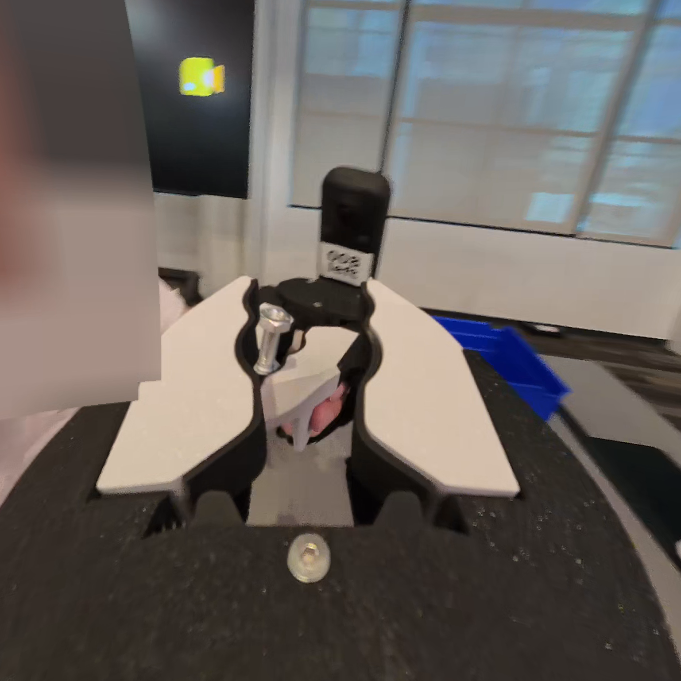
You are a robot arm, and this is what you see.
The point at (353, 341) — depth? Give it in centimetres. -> 20.5 cm.
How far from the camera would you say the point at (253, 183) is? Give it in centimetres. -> I'd estimate 246.4 cm.
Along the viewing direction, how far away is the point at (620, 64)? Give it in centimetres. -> Maybe 236.1 cm.
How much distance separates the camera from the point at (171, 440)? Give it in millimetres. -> Maybe 68 mm.
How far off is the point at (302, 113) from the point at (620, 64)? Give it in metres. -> Roughly 2.148 m in a straight line.
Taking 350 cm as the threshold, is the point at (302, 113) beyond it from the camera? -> no
